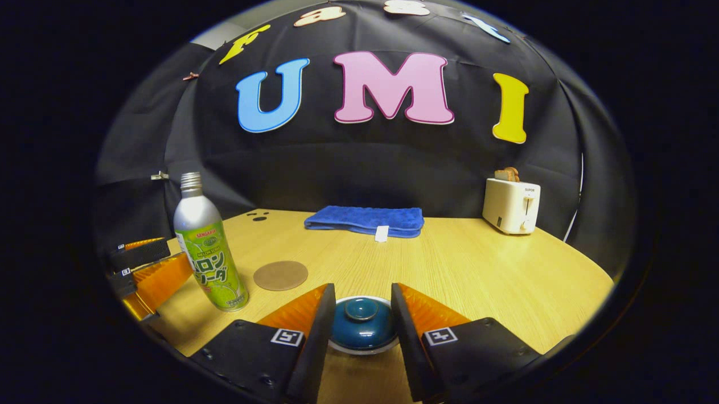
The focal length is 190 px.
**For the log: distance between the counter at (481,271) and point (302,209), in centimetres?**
about 66.3 cm

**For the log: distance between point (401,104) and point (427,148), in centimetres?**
about 18.1 cm

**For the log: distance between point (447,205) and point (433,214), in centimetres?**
about 6.5 cm

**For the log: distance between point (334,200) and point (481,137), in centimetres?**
about 59.5 cm

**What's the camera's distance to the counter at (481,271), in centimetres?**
about 26.0 cm

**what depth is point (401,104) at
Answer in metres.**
about 0.488 m

